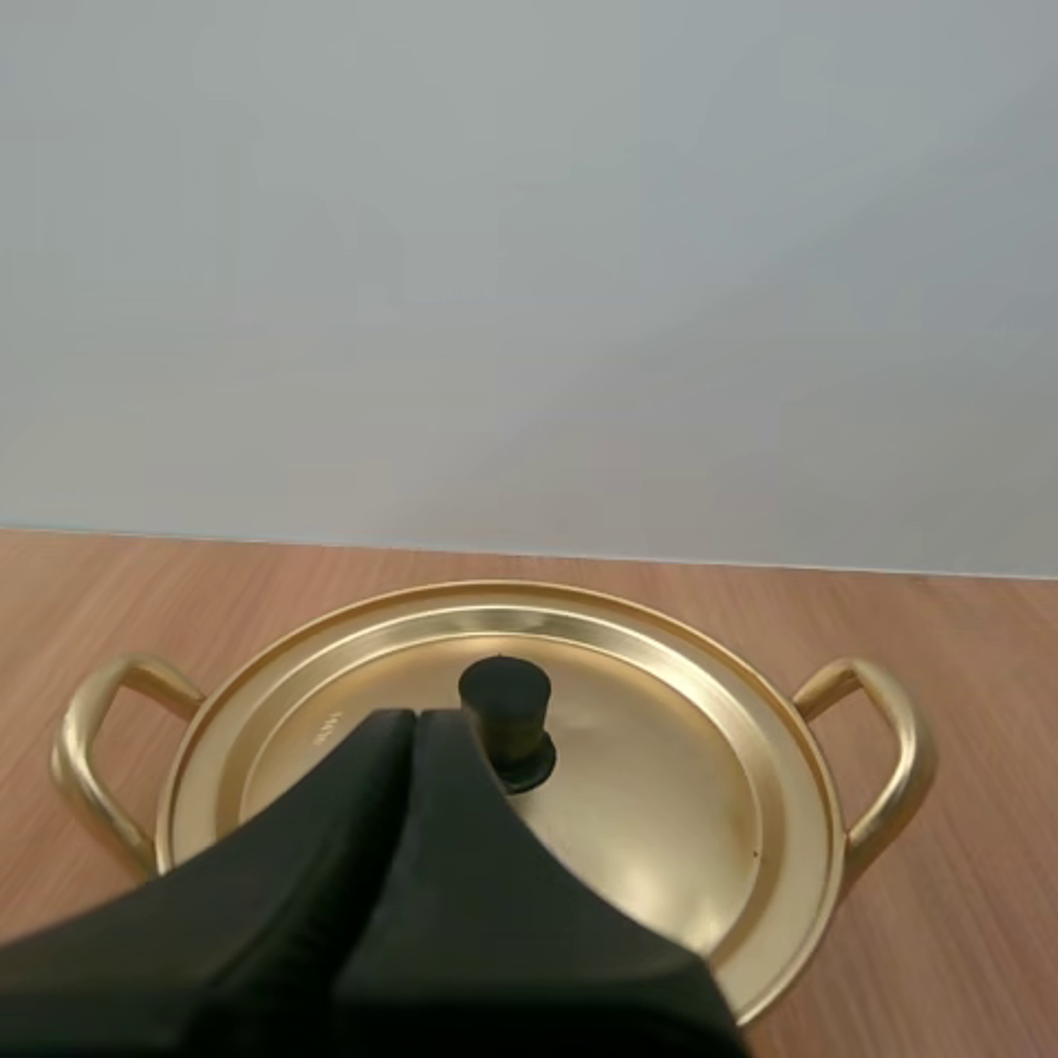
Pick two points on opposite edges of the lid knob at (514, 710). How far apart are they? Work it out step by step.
Actual size ≈ 3.3 cm
Edges: (491, 657), (545, 778)
Size in the image = √((545 - 491)² + (778 - 657)²) = 133 px
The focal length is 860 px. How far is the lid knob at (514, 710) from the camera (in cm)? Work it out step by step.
Distance = focal length × actual size / size in the image = 860 × 3.3 / 133 = 21.3 cm
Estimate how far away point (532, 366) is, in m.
0.400
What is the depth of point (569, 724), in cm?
23.4
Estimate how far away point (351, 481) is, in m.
0.436
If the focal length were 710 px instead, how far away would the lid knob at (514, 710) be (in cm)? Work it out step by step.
Distance = focal length × actual size / size in the image = 710 × 3.3 / 133 = 17.6 cm
